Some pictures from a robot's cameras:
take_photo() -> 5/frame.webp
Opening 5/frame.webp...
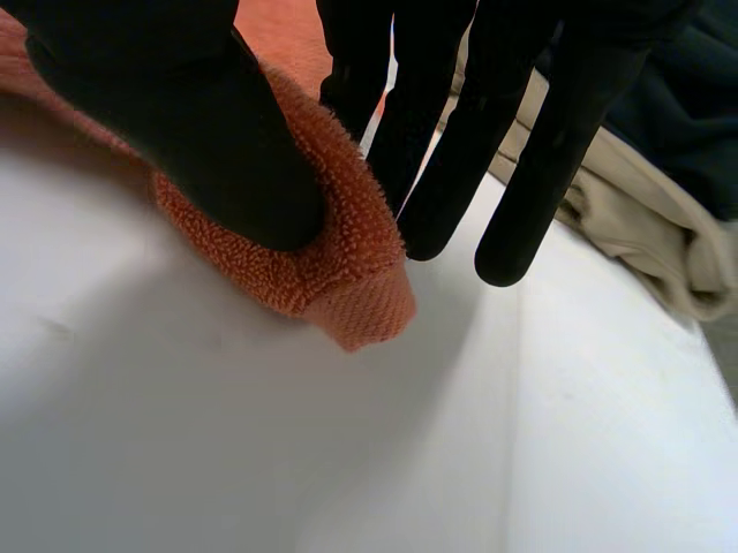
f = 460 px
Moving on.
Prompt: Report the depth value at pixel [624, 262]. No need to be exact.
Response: approx. 27 cm

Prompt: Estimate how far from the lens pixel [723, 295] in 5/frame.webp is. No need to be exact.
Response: approx. 24 cm

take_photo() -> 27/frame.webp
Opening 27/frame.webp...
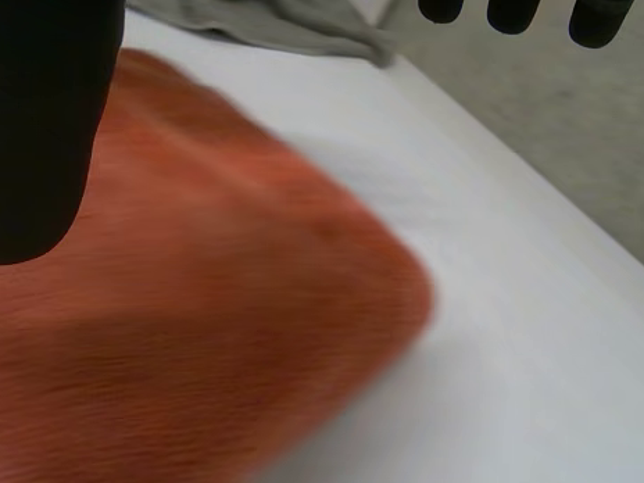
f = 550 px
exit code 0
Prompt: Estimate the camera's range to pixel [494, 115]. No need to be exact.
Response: approx. 78 cm

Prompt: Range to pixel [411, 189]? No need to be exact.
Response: approx. 45 cm

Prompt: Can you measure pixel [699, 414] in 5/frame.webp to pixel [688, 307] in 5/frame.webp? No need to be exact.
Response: approx. 6 cm

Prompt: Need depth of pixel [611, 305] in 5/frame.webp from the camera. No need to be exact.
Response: approx. 23 cm

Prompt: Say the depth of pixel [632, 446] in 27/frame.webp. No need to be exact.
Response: approx. 31 cm

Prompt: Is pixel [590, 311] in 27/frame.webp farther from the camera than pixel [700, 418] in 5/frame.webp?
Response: yep

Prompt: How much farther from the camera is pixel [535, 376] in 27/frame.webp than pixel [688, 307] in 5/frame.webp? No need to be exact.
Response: 7 cm

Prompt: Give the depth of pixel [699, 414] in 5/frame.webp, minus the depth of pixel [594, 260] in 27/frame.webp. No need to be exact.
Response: -33 cm

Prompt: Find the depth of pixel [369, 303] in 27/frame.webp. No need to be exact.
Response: approx. 23 cm

